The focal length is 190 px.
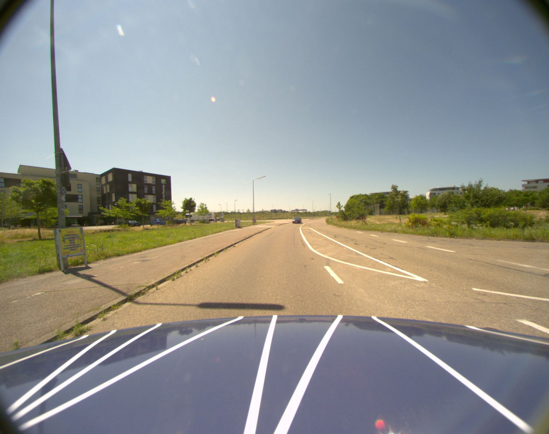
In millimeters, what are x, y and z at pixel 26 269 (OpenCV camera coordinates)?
(-8292, 1658, 6424)

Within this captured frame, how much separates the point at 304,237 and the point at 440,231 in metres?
10.1

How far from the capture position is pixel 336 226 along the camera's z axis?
95.0 ft

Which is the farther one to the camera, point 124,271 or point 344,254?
point 344,254

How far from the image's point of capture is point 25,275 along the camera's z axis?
542 centimetres

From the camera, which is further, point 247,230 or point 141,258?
point 247,230

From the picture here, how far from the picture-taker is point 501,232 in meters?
12.2

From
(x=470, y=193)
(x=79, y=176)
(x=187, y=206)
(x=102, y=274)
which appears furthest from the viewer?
(x=79, y=176)

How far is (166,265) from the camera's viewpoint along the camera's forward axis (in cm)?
667

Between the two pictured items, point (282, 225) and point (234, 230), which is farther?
point (282, 225)

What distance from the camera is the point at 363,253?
29.3 feet

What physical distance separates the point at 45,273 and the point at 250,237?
34.5 feet

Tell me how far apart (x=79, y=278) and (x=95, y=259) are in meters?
2.00

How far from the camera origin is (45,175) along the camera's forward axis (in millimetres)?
51982

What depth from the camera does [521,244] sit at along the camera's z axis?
10977mm

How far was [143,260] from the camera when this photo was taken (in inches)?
306

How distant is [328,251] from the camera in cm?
942

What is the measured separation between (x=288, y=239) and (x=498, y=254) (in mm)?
10501

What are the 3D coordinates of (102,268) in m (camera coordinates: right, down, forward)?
(-5.90, 1.66, 6.56)

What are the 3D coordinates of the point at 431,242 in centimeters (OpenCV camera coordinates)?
(987, 150, 1222)

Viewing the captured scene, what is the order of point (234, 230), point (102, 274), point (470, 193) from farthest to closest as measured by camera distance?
point (234, 230), point (470, 193), point (102, 274)

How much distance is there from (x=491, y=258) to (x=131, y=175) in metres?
72.8

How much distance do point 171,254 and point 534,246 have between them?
61.8ft
